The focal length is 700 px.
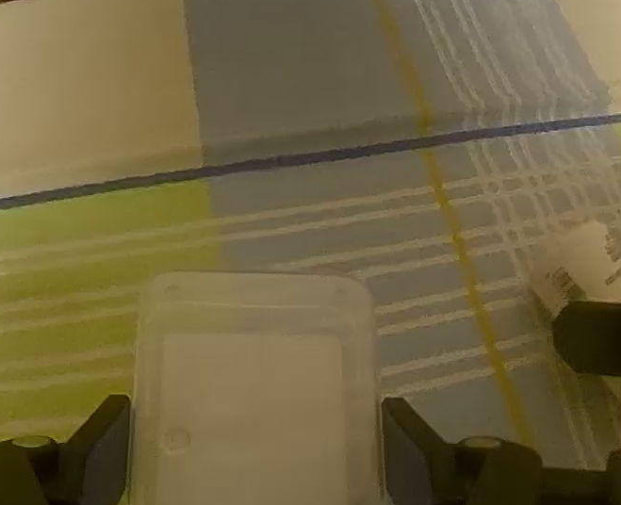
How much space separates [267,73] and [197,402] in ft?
0.411

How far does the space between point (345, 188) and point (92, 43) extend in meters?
0.103

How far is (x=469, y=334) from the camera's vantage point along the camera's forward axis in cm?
19.7

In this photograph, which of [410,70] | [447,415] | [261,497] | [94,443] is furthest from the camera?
[410,70]

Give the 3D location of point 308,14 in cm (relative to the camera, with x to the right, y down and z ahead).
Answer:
(0.0, -8.6, 24.5)

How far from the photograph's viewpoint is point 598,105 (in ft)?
0.791

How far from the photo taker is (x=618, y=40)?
258mm

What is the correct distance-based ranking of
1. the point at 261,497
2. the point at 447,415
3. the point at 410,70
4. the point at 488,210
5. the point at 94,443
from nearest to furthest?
the point at 94,443, the point at 261,497, the point at 447,415, the point at 488,210, the point at 410,70

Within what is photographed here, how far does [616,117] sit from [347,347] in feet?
0.493

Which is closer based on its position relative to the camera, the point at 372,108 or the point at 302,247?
the point at 302,247

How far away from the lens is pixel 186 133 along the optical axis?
0.715 ft

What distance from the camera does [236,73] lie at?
0.230 m

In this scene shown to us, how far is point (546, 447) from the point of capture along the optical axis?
0.184m

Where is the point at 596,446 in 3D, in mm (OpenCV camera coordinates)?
(82, 55, 184)

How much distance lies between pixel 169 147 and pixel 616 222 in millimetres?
149

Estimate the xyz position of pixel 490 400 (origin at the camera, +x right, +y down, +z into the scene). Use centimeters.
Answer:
(5.0, 4.1, 18.9)

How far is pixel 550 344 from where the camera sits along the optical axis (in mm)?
198

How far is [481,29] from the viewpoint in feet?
0.823

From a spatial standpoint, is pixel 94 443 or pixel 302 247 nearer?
pixel 94 443

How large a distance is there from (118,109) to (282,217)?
0.216 feet

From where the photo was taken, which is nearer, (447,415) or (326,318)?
(326,318)

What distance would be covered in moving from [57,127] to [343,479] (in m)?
0.144

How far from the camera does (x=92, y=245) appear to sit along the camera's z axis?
19.8 centimetres
